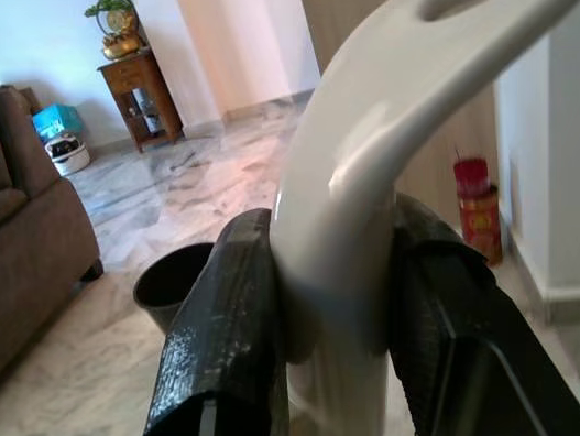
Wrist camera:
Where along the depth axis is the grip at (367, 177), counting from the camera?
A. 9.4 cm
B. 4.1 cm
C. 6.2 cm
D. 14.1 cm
C. 6.2 cm
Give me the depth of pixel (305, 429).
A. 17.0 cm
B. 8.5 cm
B. 8.5 cm
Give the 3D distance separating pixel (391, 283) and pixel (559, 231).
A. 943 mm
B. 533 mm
A. 943 mm
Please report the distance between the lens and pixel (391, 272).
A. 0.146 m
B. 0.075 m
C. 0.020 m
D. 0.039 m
B. 0.075 m
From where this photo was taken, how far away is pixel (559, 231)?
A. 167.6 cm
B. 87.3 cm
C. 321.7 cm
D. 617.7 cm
B. 87.3 cm
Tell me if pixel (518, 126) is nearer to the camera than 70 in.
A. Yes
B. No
A. Yes
